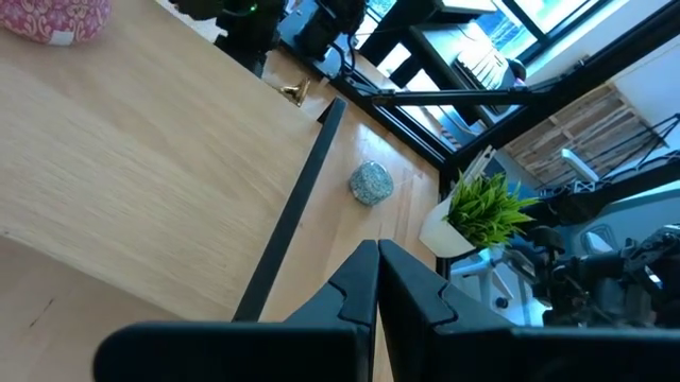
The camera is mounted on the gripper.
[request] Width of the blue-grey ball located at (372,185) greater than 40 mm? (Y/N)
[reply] Y.
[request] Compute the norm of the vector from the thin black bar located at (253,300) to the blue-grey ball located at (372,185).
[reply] The straight-line distance between the thin black bar located at (253,300) and the blue-grey ball located at (372,185) is 351 mm.
